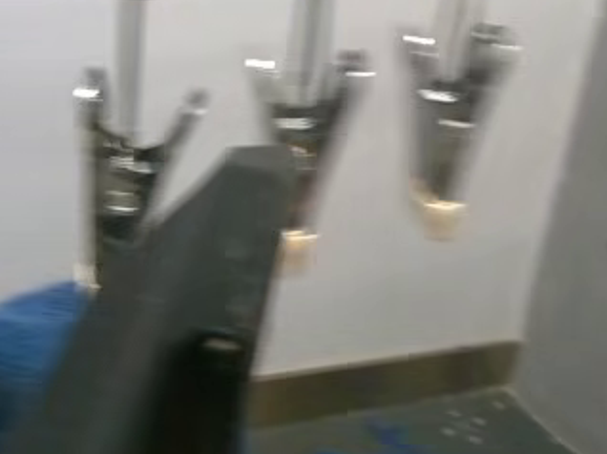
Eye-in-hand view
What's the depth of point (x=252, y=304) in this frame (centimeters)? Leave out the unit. 7.5
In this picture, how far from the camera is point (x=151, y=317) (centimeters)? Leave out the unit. 6.8
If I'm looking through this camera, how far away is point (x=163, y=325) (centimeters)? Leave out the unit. 6.8
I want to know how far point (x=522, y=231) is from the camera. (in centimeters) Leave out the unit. 92.5
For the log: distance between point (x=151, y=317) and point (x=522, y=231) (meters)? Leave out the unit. 0.903
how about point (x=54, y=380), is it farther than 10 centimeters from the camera no
